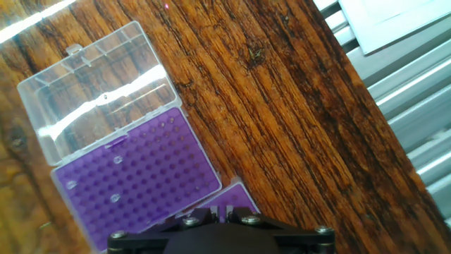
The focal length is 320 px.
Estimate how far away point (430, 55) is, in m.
0.31
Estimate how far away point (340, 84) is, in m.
0.31
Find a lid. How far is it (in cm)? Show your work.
Pixel: (107, 87)
Endpoints: (32, 123), (158, 59)
Apparent span = √((158 - 32)² + (123 - 59)²) = 141 px
Actual span ≈ 13.7 cm
Depth = focal length × actual span / apparent span = 320 × 13.7 / 141 = 31.1 cm
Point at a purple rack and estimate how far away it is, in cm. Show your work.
Pixel: (135, 180)
Endpoints: (73, 213), (200, 146)
Apparent span = √((200 - 73)² + (213 - 146)²) = 144 px
Actual span ≈ 12.2 cm
Depth = focal length × actual span / apparent span = 320 × 12.2 / 144 = 27.1 cm
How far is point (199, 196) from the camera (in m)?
0.27
